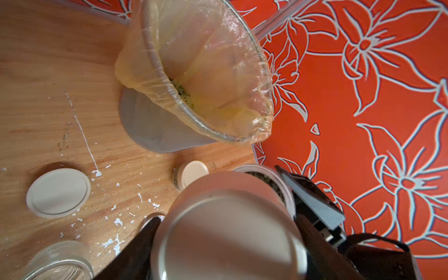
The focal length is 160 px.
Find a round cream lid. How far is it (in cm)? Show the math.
Location: (58, 194)
Opposite edges: (48, 172), (68, 214)
Apparent span = sqrt((68 - 48)**2 + (214 - 172)**2) = 47 px
True span ~ 7.7 cm
Distance from the camera = focal length * true span / apparent span = 160 * 7.7 / 47 = 26.2 cm
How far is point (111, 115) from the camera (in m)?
0.373
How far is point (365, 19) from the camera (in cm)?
47.2
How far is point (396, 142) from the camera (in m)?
0.462
